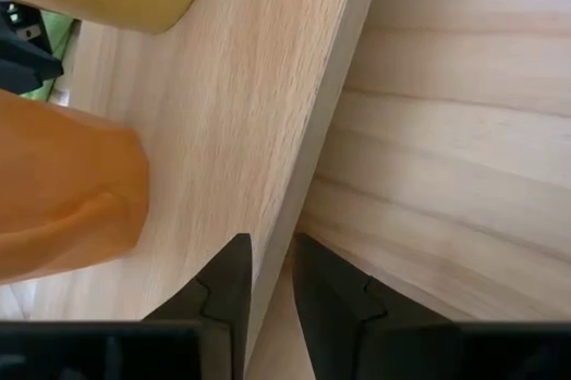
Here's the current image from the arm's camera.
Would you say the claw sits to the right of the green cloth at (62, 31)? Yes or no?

yes

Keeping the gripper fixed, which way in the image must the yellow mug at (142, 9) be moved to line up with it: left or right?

right

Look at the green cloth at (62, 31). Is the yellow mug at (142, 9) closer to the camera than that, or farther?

closer

